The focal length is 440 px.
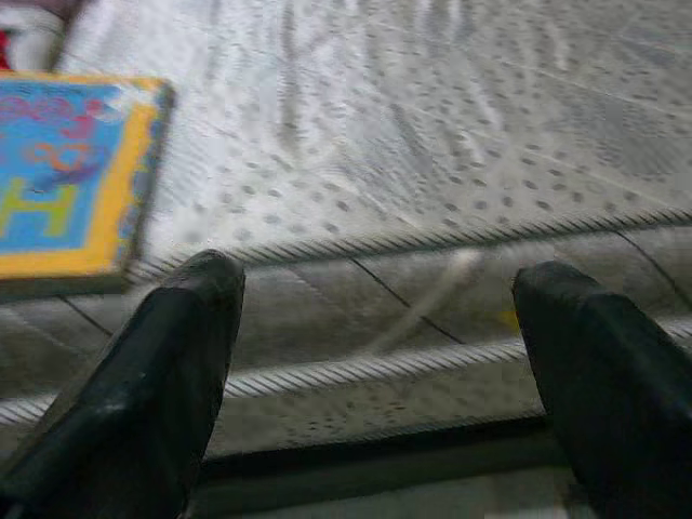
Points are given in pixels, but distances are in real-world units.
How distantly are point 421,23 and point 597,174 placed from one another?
0.761 feet

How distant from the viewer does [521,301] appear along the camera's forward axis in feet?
0.323

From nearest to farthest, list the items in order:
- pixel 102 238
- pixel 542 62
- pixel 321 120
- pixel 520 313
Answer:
1. pixel 520 313
2. pixel 102 238
3. pixel 321 120
4. pixel 542 62

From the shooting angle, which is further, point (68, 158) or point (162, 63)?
point (162, 63)

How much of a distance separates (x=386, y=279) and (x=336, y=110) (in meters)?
0.147

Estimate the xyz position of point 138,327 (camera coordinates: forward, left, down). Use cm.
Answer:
(6.5, 3.0, 1.0)

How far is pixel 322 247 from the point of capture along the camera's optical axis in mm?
235

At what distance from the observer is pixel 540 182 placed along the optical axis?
267 mm

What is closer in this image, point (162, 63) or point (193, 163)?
point (193, 163)

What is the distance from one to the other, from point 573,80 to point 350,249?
246mm

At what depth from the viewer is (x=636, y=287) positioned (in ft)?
0.827

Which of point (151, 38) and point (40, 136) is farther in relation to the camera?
point (151, 38)

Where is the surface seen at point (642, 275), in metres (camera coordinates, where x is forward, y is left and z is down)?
(0.249, -0.170, 0.011)

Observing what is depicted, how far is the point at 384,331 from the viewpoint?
0.248m

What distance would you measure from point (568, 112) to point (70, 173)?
1.082 feet

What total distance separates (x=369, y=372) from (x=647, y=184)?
0.204m

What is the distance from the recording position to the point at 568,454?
0.261ft

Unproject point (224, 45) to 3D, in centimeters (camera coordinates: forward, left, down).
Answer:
(38.3, 10.5, -18.4)

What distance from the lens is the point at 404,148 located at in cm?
28.8

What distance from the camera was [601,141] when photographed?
0.963 ft

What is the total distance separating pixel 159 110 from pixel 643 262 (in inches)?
12.78

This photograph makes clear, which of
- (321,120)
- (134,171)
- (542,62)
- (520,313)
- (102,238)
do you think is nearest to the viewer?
(520,313)

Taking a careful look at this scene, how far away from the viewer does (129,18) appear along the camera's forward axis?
16.44 inches
